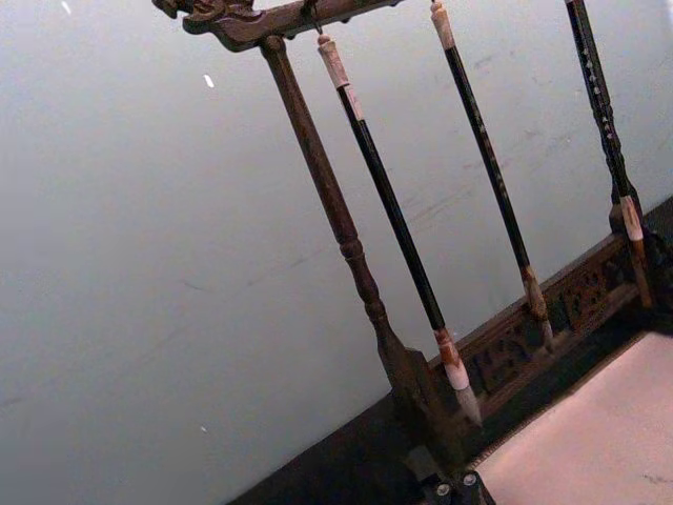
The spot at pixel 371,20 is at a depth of 38.7 cm.
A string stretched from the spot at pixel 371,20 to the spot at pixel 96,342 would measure 37.7 cm.
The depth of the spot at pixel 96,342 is 34.4 cm.
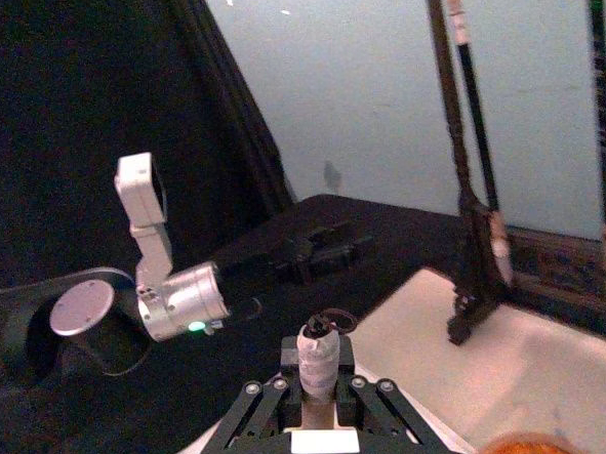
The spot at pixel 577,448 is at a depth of 28.3 cm.
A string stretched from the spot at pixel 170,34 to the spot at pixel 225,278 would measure 70.5 cm.
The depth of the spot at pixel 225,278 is 38.3 cm.
